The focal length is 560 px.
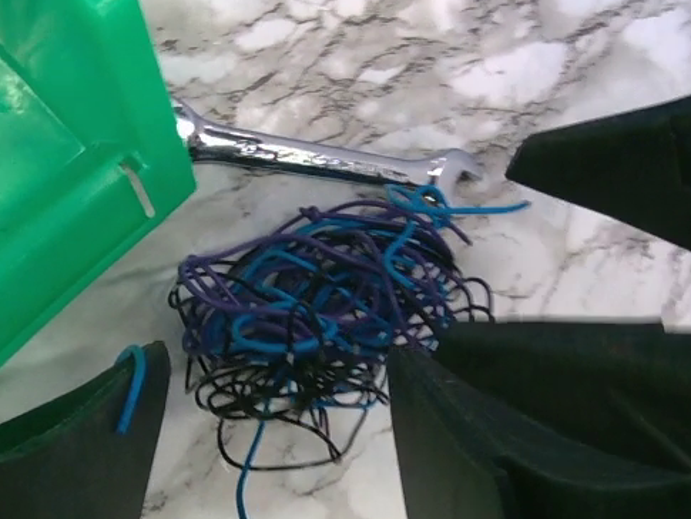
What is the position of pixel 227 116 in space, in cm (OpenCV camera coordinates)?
(-4.0, -4.8, 18.8)

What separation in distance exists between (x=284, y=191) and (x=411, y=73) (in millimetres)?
75

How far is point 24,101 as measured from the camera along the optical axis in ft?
0.500

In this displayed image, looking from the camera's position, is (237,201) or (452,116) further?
(452,116)

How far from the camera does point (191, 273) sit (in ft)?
0.583

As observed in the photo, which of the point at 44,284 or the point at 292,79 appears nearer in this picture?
the point at 44,284

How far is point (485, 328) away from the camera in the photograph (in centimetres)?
12.7

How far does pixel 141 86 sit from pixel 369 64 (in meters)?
0.124

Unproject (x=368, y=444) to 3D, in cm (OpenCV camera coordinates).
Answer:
(0.9, 7.6, 22.8)

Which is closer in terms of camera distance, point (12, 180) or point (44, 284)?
point (44, 284)

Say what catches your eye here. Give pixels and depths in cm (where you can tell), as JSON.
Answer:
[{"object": "silver wrench", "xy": [315, 160], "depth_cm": 20.6}, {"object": "cables", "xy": [324, 305]}]

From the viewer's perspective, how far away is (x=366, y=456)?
22.8 cm

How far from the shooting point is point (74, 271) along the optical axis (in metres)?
0.133

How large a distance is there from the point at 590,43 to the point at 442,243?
6.03 inches

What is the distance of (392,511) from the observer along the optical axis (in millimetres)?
237

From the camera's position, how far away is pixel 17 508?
0.216 feet

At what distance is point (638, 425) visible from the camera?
11.5 centimetres

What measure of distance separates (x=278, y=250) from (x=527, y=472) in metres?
0.129
